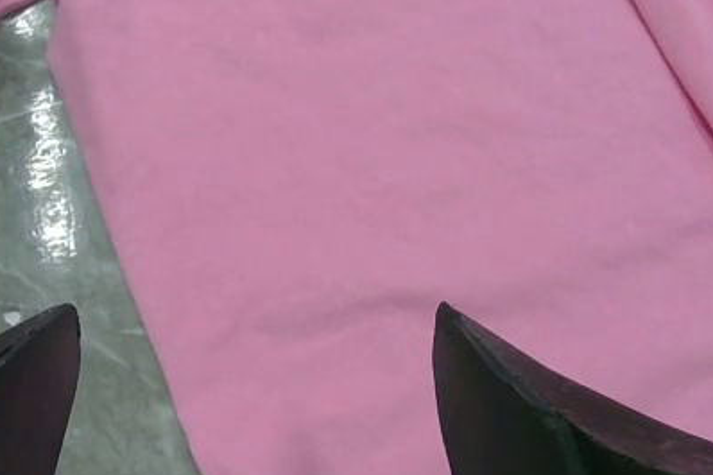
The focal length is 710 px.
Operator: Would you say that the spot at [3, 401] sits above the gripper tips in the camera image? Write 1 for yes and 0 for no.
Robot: 0
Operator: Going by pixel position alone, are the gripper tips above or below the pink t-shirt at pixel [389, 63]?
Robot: Below
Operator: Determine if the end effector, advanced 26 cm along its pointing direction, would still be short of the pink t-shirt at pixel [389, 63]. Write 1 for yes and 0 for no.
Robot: 0
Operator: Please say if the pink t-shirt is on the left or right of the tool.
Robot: Right
